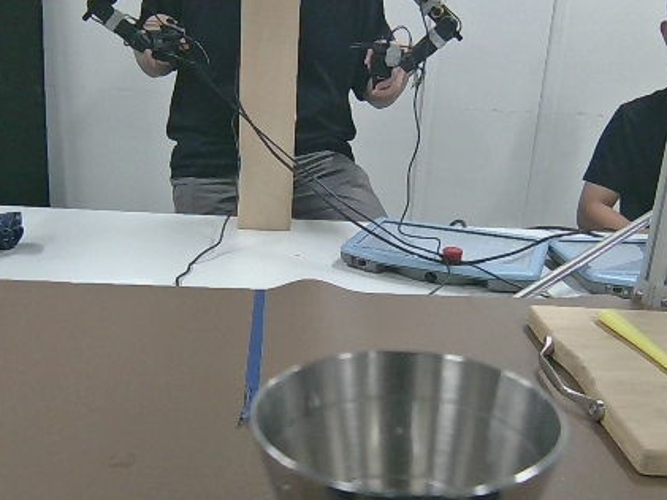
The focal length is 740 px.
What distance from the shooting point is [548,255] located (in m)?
1.19

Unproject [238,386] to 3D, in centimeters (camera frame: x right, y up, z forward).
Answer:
(-6.5, -9.4, 50.5)

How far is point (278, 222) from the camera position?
4.233 feet

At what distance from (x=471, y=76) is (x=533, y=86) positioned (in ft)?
0.73

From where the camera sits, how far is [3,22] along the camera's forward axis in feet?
7.30

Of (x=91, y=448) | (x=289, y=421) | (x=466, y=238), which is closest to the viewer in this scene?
(x=289, y=421)

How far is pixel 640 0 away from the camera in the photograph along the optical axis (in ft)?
8.27

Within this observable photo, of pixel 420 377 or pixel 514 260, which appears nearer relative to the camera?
pixel 420 377

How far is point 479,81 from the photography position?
2.56 metres

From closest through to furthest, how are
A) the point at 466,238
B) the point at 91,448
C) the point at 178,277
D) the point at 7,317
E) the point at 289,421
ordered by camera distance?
1. the point at 289,421
2. the point at 91,448
3. the point at 7,317
4. the point at 178,277
5. the point at 466,238

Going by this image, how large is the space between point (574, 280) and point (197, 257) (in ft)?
1.86

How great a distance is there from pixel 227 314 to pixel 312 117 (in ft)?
3.46

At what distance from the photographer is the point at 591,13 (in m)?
2.52

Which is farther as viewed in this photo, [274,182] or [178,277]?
[274,182]

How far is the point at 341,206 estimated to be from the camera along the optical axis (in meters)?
1.54

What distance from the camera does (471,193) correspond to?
2.67 metres

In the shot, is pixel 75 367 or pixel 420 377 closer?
pixel 420 377

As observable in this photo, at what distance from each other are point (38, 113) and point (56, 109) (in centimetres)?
13.1

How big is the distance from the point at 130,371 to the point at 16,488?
144 millimetres

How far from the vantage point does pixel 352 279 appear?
3.507 ft

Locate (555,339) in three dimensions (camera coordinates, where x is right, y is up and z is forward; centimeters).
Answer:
(17.4, -7.0, 57.6)

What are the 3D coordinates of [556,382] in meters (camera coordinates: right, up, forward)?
(0.160, -0.095, 0.524)

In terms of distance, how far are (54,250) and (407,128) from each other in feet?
5.49
